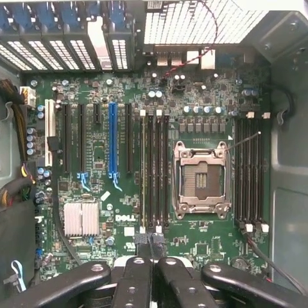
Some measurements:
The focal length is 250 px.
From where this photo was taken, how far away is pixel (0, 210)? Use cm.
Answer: 23.7 cm
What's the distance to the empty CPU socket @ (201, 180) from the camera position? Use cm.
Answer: 33.7 cm
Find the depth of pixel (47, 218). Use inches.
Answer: 12.9 in
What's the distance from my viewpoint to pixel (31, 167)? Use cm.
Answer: 30.8 cm
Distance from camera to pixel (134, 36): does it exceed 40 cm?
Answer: nope
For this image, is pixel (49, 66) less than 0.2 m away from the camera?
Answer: nope
